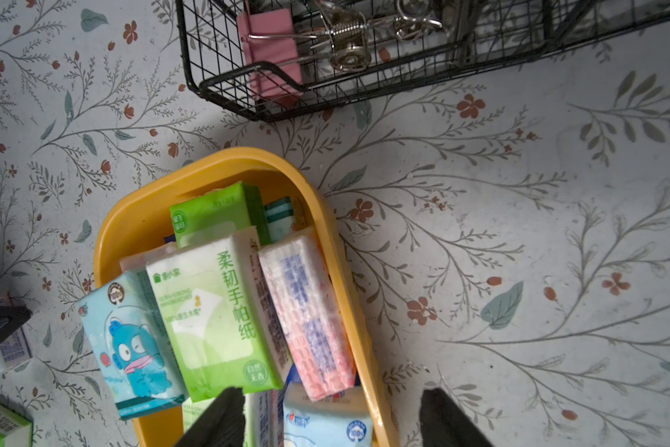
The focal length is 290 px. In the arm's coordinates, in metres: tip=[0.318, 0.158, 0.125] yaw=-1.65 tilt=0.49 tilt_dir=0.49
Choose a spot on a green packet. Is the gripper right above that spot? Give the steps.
Green packet: at (211, 291)
Where the gripper would land: (384, 302)
Error right in the image: about -0.073 m
Error up in the image: about 0.022 m
Image right, in the arm's axes = (cos(yaw), sin(yaw)) = (cos(-1.65), sin(-1.65)) = (-0.079, -0.997)
Image up, in the arm's axes = (-sin(yaw), cos(yaw)) = (0.997, -0.079)
Move = error right * image right + error up * image up = -0.073 * (-0.079, -0.997) + 0.022 * (0.997, -0.079) = (0.028, 0.071) m
Target = tip + move = (0.318, 0.158) + (0.028, 0.071) = (0.346, 0.229) m
Distance to move = sqrt(0.028^2 + 0.071^2) = 0.076 m
Lined up (within 0.02 m)? 0.076 >= 0.02, so no
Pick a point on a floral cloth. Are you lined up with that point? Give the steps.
Floral cloth: at (552, 215)
Where the gripper would land: (384, 302)
Error right in the image: about 0.103 m
Error up in the image: about 0.058 m
Image right, in the arm's axes = (cos(yaw), sin(yaw)) = (cos(-1.65), sin(-1.65)) = (-0.079, -0.997)
Image up, in the arm's axes = (-sin(yaw), cos(yaw)) = (0.997, -0.079)
Move = error right * image right + error up * image up = 0.103 * (-0.079, -0.997) + 0.058 * (0.997, -0.079) = (0.050, -0.107) m
Target = tip + move = (0.318, 0.158) + (0.050, -0.107) = (0.368, 0.051) m
Distance to move = sqrt(0.050^2 + (-0.107)^2) = 0.118 m
Lined up (within 0.02 m)? 0.118 >= 0.02, so no
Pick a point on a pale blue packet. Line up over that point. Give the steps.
Pale blue packet: at (124, 329)
Where the gripper would land: (384, 302)
Error right in the image: about -0.129 m
Error up in the image: about 0.000 m
Image right, in the arm's axes = (cos(yaw), sin(yaw)) = (cos(-1.65), sin(-1.65)) = (-0.079, -0.997)
Image up, in the arm's axes = (-sin(yaw), cos(yaw)) = (0.997, -0.079)
Move = error right * image right + error up * image up = -0.129 * (-0.079, -0.997) + 0.000 * (0.997, -0.079) = (0.010, 0.129) m
Target = tip + move = (0.318, 0.158) + (0.010, 0.129) = (0.328, 0.287) m
Distance to move = sqrt(0.010^2 + 0.129^2) = 0.129 m
Lined up already (within 0.02 m)? 0.129 >= 0.02, so no
